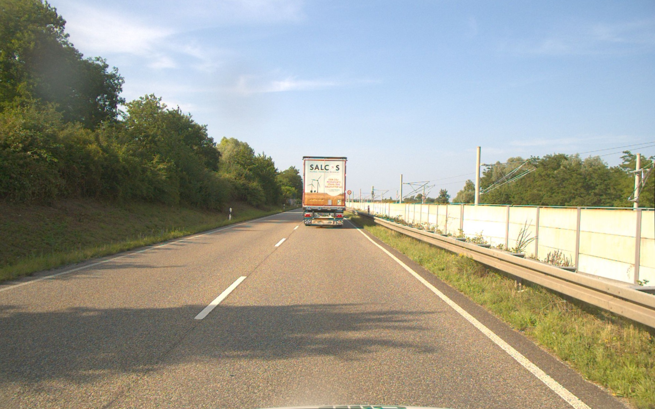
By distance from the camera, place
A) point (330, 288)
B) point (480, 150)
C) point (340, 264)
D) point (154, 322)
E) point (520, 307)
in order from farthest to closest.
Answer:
point (480, 150)
point (340, 264)
point (330, 288)
point (520, 307)
point (154, 322)

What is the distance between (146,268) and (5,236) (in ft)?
20.9

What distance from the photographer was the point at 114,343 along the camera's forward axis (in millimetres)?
6025

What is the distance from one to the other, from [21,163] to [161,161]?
1725 centimetres

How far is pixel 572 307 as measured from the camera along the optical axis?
7.69 m

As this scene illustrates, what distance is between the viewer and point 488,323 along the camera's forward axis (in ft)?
24.0

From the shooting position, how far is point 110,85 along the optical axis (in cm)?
5410

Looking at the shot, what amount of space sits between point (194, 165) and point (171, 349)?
136 feet

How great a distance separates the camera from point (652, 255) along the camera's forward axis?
2029cm

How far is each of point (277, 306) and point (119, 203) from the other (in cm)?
2288

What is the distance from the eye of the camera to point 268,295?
9.28 m

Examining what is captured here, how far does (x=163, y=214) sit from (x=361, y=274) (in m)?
23.4

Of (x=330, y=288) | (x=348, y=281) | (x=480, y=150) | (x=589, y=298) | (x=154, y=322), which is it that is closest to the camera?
(x=589, y=298)

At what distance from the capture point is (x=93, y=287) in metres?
9.79

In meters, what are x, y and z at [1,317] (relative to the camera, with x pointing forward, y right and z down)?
(7.33, -4.41, 1.48)

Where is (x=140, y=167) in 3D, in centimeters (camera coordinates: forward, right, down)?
(3564, -1244, -210)

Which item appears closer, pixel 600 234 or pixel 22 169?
pixel 22 169

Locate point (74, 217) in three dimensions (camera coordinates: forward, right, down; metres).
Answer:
(22.18, -10.39, 0.64)

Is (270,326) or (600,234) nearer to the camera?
(270,326)

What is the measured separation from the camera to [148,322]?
7.02 metres

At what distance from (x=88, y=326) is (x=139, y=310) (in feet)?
3.47

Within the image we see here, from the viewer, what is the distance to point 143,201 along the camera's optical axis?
34.6 metres

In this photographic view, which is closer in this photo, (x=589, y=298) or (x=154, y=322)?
(x=589, y=298)
